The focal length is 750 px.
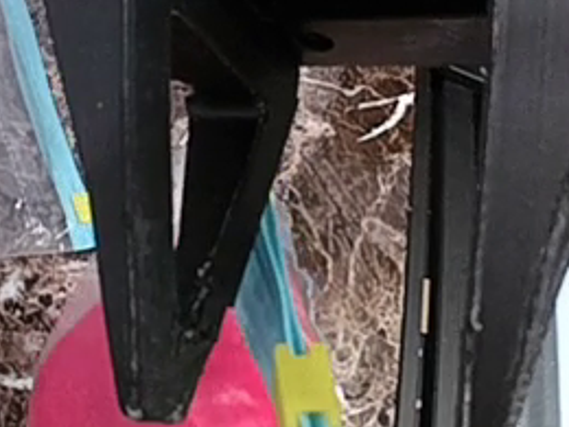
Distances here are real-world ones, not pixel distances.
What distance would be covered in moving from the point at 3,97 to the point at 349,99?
0.18 meters

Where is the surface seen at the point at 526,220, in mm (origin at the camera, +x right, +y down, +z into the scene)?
(27, 1, 81)

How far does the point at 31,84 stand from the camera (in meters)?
0.33

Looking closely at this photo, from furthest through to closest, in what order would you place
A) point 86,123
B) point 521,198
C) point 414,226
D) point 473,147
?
1. point 473,147
2. point 414,226
3. point 86,123
4. point 521,198

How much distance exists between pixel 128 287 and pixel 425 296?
10.50 inches

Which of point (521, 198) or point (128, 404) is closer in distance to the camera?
point (521, 198)

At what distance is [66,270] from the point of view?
11.66 inches

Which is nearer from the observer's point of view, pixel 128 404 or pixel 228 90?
pixel 128 404

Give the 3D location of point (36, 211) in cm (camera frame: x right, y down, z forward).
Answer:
(-10.3, -0.1, 30.1)

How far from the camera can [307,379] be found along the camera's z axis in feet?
0.35

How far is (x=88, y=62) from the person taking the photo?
0.10 m

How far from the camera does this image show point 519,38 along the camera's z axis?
80 millimetres

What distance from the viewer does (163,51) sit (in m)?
0.11

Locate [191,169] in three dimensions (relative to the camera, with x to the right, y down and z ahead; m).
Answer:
(-0.017, -0.008, 0.138)

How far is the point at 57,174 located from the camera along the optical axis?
31.3 cm

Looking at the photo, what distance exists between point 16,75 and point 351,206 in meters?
0.17

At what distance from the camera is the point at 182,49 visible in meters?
0.12

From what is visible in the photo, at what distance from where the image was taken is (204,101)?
14.1 cm

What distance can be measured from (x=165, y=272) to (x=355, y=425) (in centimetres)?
21.5

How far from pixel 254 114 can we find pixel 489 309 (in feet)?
0.23

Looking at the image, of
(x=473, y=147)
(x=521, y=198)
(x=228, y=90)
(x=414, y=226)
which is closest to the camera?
(x=521, y=198)

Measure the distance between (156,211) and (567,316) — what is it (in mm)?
319

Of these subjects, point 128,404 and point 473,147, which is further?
point 473,147
